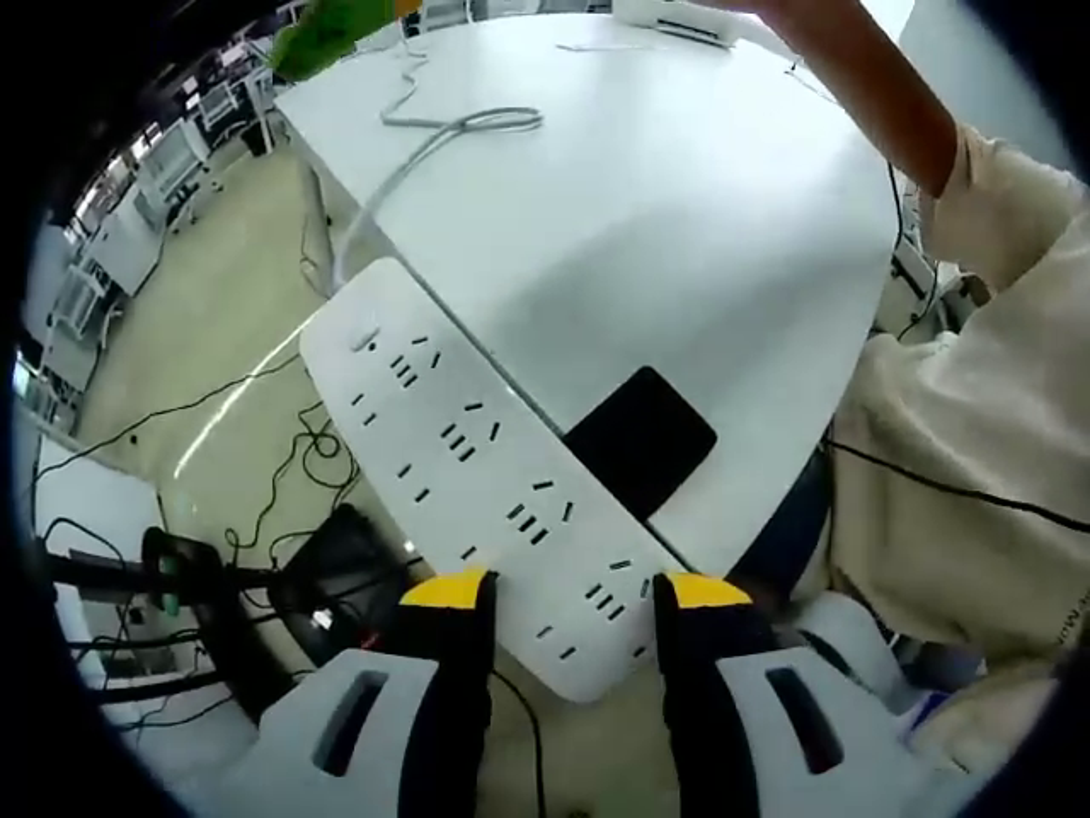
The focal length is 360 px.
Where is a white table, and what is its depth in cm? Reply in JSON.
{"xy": [682, 222], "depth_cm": 20.7}
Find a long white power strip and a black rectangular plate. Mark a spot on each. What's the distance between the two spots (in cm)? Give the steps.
Long white power strip: at (460, 460), depth ≈ 13.4 cm
Black rectangular plate: at (639, 440), depth ≈ 15.3 cm
Gap in the image plane ≈ 7.3 cm
Depth gap = 15.3 - 13.4 = 1.9 cm
Distance = √(gap in the image plane² + depth gap²) = √(7.3² + 1.9²) = 7.5 cm
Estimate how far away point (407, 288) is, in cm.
15.8
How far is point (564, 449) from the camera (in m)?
0.136
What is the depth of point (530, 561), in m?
0.123
